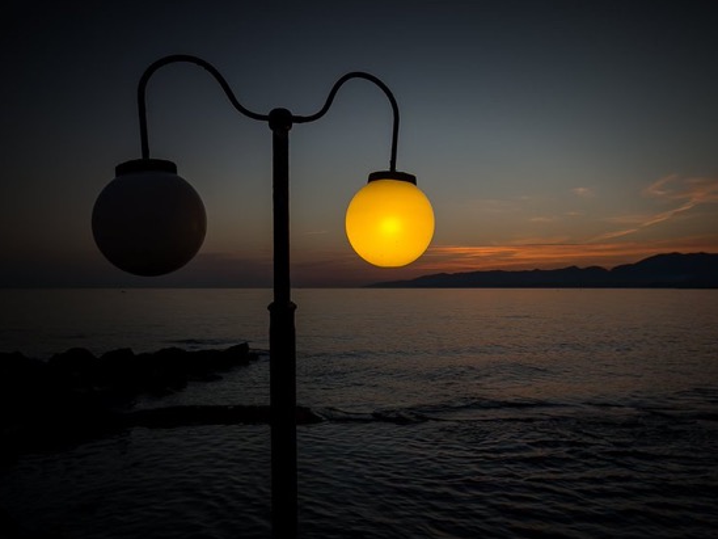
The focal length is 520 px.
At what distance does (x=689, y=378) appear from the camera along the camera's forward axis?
30682mm

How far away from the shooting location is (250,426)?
68.5 ft

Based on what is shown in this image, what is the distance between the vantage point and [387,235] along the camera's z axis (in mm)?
3425

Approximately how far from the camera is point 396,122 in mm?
3874

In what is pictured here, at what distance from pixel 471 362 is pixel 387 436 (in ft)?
76.6

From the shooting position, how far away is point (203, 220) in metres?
3.20

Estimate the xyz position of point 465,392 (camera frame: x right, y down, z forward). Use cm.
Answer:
(608, 696, 2889)

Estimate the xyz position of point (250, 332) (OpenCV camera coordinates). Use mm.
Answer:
(-14150, 8388, 71492)

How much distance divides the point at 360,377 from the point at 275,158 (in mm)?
32400

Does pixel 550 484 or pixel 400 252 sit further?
pixel 550 484

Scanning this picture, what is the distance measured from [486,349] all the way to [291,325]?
49.6 meters

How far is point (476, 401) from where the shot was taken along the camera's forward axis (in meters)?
26.2

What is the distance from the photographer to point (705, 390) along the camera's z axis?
88.8ft

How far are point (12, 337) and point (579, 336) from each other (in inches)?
2539

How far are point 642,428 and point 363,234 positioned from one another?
21.0 m

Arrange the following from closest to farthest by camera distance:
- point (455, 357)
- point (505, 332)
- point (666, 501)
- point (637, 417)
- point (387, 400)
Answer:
point (666, 501) < point (637, 417) < point (387, 400) < point (455, 357) < point (505, 332)

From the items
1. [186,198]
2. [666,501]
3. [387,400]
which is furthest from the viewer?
[387,400]

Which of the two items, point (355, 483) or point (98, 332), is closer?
point (355, 483)

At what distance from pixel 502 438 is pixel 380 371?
60.4 ft

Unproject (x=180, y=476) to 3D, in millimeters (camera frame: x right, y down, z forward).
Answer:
(-4947, 5806, 15202)

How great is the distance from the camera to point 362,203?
3446mm

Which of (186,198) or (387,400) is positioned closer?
(186,198)

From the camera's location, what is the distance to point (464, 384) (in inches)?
1238
